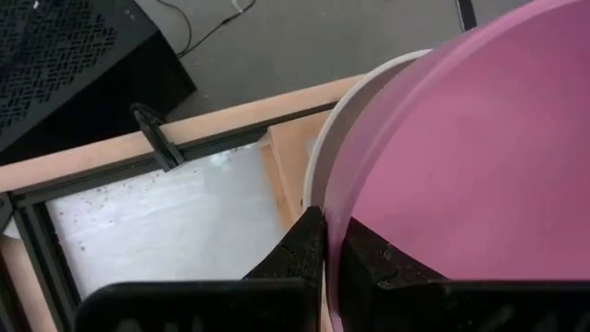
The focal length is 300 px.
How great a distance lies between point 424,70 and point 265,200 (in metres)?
0.291

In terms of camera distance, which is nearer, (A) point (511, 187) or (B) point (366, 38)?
(A) point (511, 187)

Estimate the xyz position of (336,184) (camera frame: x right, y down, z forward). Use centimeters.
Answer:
(1.2, 0.5, 9.6)

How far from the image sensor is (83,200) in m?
0.318

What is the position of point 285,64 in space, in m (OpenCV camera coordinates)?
(-0.048, -0.410, 1.167)

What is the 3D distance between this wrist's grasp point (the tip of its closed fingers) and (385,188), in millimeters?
28

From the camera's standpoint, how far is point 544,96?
118mm

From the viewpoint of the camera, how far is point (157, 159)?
1.006 feet

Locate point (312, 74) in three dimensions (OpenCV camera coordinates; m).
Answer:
(0.061, -0.376, 1.185)

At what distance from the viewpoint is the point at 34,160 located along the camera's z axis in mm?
301

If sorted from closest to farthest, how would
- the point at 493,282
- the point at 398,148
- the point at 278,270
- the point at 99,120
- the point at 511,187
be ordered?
the point at 493,282 < the point at 278,270 < the point at 398,148 < the point at 511,187 < the point at 99,120

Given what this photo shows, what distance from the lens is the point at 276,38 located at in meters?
1.163

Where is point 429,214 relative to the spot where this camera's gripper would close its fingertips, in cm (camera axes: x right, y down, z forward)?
(4.8, 0.1, 2.2)

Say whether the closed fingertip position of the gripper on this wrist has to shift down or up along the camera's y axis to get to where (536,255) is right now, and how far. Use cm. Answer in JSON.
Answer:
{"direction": "down", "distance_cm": 2.3}

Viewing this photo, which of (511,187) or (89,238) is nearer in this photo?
(511,187)

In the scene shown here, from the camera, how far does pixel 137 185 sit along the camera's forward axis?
327mm

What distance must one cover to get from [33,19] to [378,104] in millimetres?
705

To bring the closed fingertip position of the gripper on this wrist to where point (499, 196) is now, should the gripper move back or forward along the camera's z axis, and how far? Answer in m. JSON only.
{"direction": "forward", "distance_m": 0.027}

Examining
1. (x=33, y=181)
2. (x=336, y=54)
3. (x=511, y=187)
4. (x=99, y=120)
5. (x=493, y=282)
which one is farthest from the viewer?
(x=336, y=54)

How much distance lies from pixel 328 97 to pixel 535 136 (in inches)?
9.71

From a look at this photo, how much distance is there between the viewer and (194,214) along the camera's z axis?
0.338 meters

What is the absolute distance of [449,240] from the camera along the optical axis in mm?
138

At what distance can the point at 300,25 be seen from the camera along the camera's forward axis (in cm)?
118.2

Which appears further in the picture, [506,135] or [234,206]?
[234,206]

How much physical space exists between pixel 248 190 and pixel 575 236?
0.282m

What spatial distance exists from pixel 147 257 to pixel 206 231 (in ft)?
0.229

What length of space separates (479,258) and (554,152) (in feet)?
0.189
